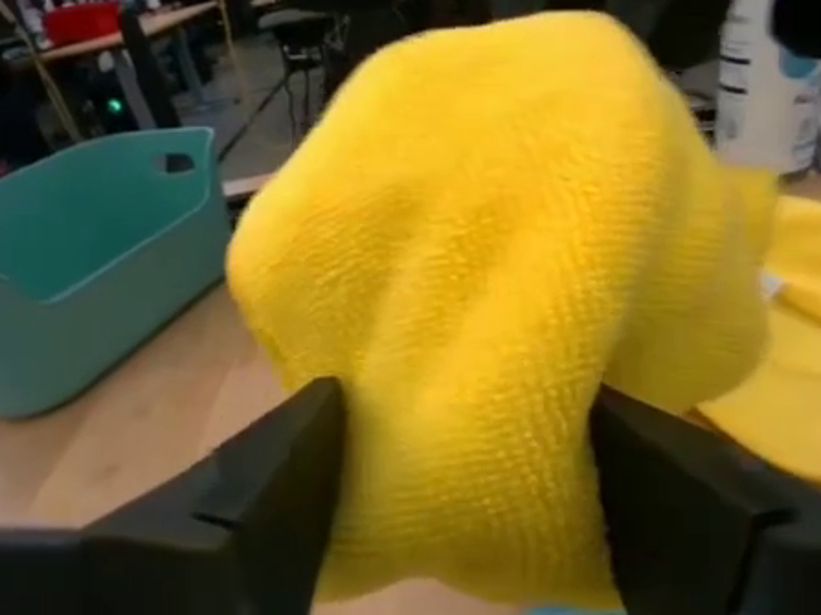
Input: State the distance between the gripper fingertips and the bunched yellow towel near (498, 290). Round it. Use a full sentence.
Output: From the end effector fingertips to the bunched yellow towel near (498, 290) it is 0.03 meters.
